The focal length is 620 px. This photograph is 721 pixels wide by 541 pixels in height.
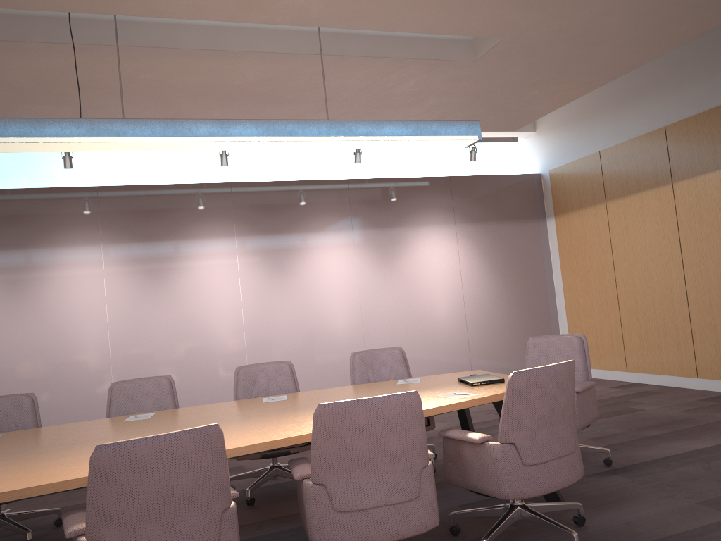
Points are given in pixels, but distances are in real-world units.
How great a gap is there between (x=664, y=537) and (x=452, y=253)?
5.85 meters

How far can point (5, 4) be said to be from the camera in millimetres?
3265

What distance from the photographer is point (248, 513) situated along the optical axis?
14.1 ft

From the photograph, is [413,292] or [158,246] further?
[413,292]

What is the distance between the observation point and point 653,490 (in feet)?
12.9

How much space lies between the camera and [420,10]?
12.5 feet

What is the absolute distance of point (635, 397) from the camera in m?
6.99

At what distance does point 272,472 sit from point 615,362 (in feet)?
17.7

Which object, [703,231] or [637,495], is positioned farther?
[703,231]

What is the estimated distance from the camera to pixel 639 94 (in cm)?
756

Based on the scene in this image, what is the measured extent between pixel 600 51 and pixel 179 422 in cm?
406

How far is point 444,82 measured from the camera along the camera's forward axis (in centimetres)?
513

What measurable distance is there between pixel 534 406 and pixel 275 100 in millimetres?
3323

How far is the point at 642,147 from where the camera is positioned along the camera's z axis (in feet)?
24.8

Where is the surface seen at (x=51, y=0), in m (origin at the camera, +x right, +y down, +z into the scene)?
(-1.62, -1.41, 3.27)

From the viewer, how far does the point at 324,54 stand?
14.2 feet

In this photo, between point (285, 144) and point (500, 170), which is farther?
point (500, 170)

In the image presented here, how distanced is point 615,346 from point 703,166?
2.61 metres

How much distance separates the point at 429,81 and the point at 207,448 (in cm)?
367

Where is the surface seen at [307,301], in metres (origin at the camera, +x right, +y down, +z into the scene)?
(-0.69, 0.40, 8.05)

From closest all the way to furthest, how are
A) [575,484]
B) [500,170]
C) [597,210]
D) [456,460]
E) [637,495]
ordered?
1. [456,460]
2. [637,495]
3. [575,484]
4. [597,210]
5. [500,170]

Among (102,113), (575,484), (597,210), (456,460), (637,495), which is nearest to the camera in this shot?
(456,460)

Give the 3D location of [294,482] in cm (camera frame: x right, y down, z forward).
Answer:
(-52, 168, 497)
